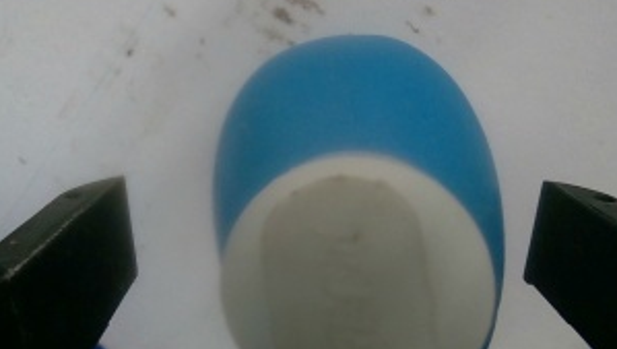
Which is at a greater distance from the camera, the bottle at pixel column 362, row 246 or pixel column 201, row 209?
pixel column 201, row 209
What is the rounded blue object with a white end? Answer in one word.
Bottle
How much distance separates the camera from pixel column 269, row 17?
about 0.231 metres
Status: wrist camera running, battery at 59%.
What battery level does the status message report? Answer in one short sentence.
The battery is at 59%.
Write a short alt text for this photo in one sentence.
A blue and white bottle sits on a stained white surface between two black gripper fingers.
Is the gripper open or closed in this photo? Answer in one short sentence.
The gripper is open.
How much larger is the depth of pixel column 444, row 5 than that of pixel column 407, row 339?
about 0.177 metres
